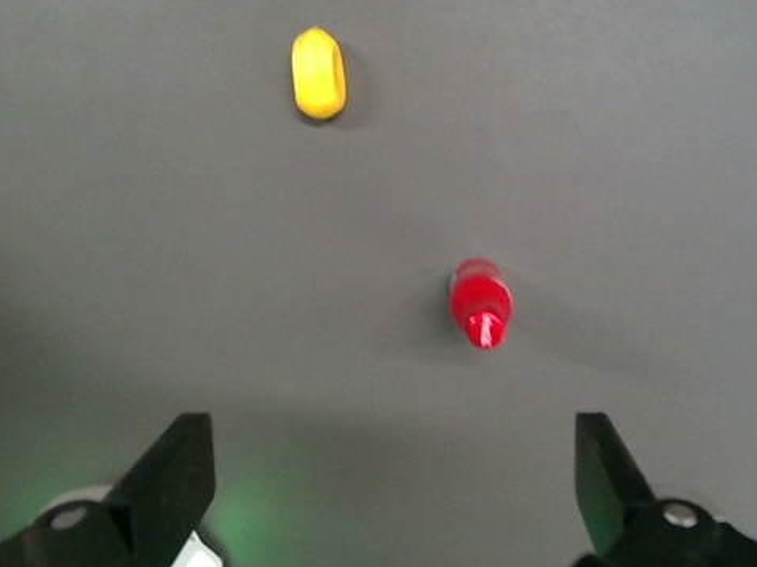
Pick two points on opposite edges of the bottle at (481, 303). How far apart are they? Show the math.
Actual span ≈ 5.0 cm
Edge pixels: (449, 303), (511, 303)
Span in pixels = 511 - 449 = 62 px
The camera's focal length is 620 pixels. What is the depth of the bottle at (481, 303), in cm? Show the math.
Distance from the camera = focal length · actual span / span in pixels = 620 · 5.0 / 62 = 50.0 cm
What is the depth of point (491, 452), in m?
0.63
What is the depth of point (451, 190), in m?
0.61
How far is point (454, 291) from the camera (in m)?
0.51
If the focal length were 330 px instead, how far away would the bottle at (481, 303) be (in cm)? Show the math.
Distance from the camera = focal length · actual span / span in pixels = 330 · 5.0 / 62 = 26.6 cm
